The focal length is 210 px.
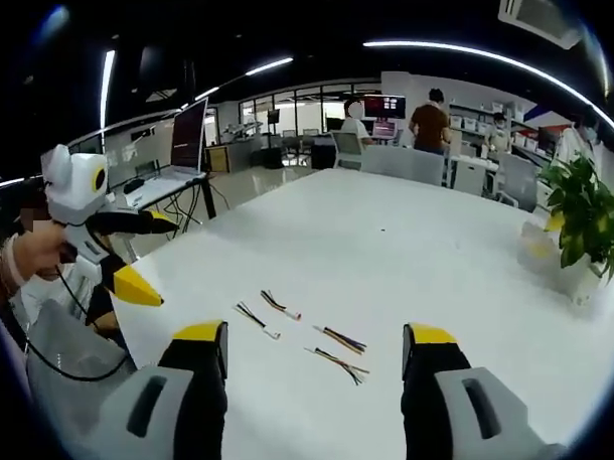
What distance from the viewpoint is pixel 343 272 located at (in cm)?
39.7

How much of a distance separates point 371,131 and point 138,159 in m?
6.028

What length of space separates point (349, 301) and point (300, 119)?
629.3 cm

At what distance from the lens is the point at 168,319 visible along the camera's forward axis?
11.44 inches

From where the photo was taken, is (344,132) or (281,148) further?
(281,148)

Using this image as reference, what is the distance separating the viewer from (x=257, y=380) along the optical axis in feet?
0.693

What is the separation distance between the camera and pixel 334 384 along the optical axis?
0.206 metres

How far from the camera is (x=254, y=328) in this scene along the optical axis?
28.8 centimetres

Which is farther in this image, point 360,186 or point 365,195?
point 360,186

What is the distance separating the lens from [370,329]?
10.85 inches

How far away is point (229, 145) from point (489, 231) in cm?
520.6

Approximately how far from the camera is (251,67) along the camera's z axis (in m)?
4.103

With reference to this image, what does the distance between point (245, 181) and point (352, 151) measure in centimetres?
250.6

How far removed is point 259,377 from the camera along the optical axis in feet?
0.708

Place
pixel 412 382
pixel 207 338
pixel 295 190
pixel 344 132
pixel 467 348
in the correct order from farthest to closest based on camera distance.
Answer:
pixel 344 132 > pixel 295 190 > pixel 467 348 > pixel 207 338 > pixel 412 382

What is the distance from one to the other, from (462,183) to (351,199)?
2419 mm

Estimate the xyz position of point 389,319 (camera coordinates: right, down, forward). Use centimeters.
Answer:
(12.5, 13.7, 28.8)

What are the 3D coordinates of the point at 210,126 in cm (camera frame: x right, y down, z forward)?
(-294.5, -317.4, 545.9)

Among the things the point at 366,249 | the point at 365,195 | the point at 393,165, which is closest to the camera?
the point at 366,249

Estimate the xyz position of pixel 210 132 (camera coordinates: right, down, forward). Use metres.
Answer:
(-2.938, -2.983, 5.514)

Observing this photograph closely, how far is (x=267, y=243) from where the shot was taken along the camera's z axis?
0.506 metres

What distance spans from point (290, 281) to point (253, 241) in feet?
0.597
